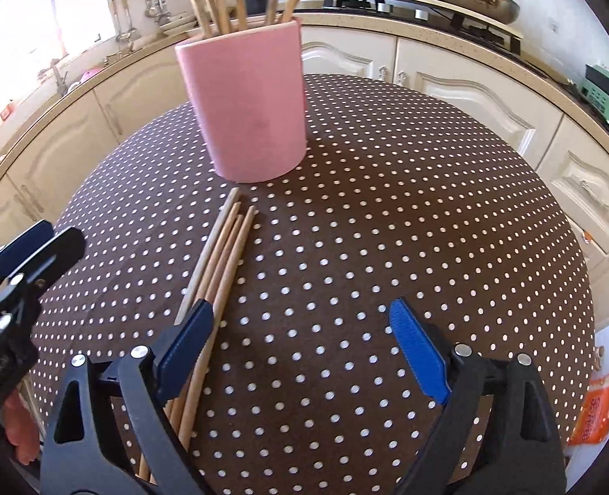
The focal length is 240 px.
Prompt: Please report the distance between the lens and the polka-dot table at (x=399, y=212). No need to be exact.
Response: 16 cm

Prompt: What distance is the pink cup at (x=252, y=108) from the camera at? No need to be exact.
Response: 13 cm

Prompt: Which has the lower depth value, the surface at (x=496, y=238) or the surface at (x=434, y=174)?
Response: the surface at (x=496, y=238)

